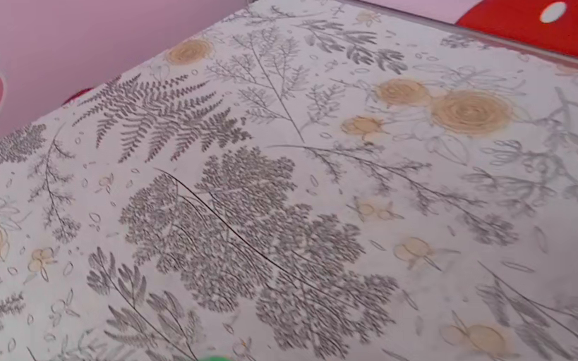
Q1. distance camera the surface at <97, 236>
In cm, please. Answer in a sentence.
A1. The estimated depth of the surface at <97, 236> from the camera is 25.8cm.

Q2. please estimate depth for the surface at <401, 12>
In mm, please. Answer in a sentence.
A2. Along the camera's viewing axis, the surface at <401, 12> is 429mm out.

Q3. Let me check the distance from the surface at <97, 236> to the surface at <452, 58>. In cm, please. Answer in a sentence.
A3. distance from the surface at <97, 236> to the surface at <452, 58> is roughly 25.3cm

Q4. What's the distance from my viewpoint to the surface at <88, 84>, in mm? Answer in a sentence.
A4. In camera coordinates, the surface at <88, 84> has a depth of 444mm.

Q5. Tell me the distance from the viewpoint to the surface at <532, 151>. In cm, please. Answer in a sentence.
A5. The surface at <532, 151> is at a depth of 29.0cm.

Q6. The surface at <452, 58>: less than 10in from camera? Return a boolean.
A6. False

